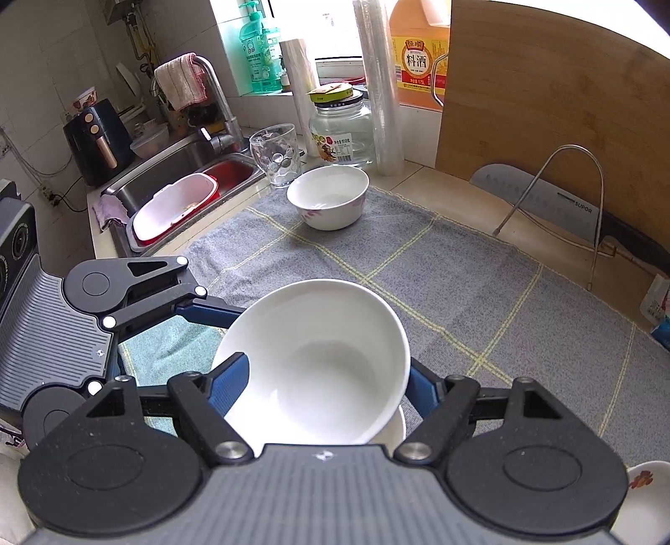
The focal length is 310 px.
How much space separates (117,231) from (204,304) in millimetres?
591

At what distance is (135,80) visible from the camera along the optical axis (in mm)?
1022

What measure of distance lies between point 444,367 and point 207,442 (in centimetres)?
24.9

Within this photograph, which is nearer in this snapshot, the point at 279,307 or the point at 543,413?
the point at 543,413

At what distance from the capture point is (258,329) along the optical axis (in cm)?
17.1

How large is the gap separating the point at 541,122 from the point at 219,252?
0.46m

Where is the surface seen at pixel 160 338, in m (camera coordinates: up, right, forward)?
(-0.065, -0.206, 0.350)

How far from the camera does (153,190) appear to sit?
938mm

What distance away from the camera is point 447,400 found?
0.255 feet

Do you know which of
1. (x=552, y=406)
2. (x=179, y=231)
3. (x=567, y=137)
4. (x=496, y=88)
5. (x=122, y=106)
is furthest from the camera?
(x=122, y=106)

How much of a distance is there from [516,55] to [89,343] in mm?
465

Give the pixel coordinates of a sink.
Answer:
(175, 176)

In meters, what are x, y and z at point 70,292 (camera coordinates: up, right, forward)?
(-0.003, -0.143, 0.133)

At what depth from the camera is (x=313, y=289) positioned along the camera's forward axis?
0.561 feet

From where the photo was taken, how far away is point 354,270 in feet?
1.19

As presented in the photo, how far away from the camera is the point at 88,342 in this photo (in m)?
0.12

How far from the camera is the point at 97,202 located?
793mm

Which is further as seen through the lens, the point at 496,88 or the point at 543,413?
the point at 496,88
